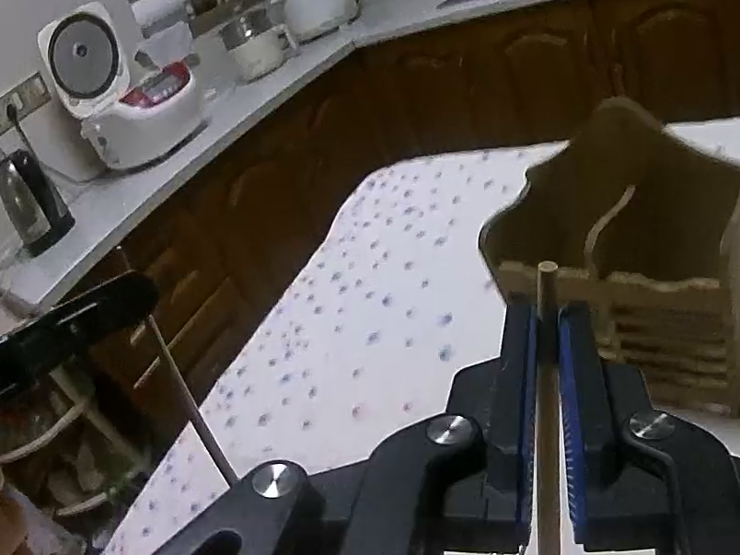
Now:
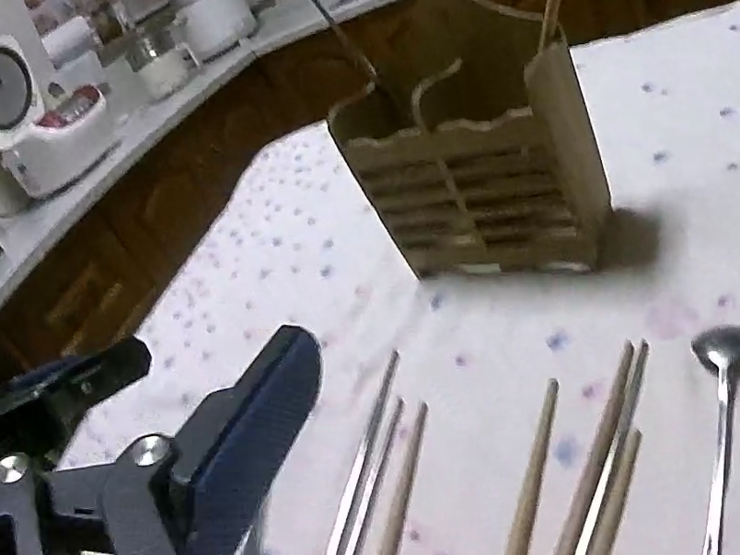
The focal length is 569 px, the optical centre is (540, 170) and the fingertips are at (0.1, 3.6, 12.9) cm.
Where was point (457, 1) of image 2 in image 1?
[642, 130]
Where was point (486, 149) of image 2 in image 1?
[658, 306]
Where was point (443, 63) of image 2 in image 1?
[617, 196]
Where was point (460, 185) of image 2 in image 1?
[620, 329]
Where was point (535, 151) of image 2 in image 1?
[711, 318]
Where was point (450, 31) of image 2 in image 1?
[627, 155]
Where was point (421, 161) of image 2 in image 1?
[581, 301]
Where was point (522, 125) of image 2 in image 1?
[705, 295]
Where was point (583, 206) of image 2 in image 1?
out of view
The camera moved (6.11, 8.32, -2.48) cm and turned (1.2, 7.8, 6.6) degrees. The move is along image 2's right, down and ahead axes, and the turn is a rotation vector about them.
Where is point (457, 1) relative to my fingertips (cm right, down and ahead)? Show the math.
In image 1: (642, 130)
Lens distortion: small
With the camera's turn undone = (642, 130) rotated by (-1.2, -7.8, -6.6) degrees = (559, 136)
Disparity in y = 136 - 1 = 135 px
Pixels from centre = 136 - 170 = -34 px
Depth = (focal length * move down - pixels from centre * move ahead) / disparity = (569 * 8.32 - (-34) * (-2.48)) / 135 = (4734.08 - 84.32) / 135 = 4649.76 / 135 = 34.4 cm
Right of the camera: about -5.2 cm
Down from the camera: about -10.6 cm
From the fingertips = (right, down, depth) - fingertips = (-5.2, -10.6, 34.4) - (0.1, 3.6, 12.9) = (-5.3, -14.2, 21.5) cm
Would the fingertips close on that exact spot? no
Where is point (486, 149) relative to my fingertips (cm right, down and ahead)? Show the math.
In image 1: (658, 306)
Lens distortion: small
With the camera's turn undone = (658, 306) rotated by (-1.2, -7.8, -6.6) degrees = (595, 306)
Disparity in y = 306 - 149 = 157 px
Pixels from centre = 306 - 170 = 136 px
Depth = (focal length * move down - pixels from centre * move ahead) / disparity = (569 * 8.32 - 136 * (-2.48)) / 157 = (4734.08 - (-337.28)) / 157 = 5071.36 / 157 = 32.3 cm
Right of the camera = (x - centre x) * depth / focal length = (486 - 540) * 32.3 / 569 = -3.1 cm
Down from the camera = (y - centre y) * depth / focal length = (149 - 170) * 32.3 / 569 = -1.2 cm
From the fingertips = (right, down, depth) - fingertips = (-3.1, -1.2, 32.3) - (0.1, 3.6, 12.9) = (-3.2, -4.8, 19.4) cm
Would the fingertips close on that exact spot? no
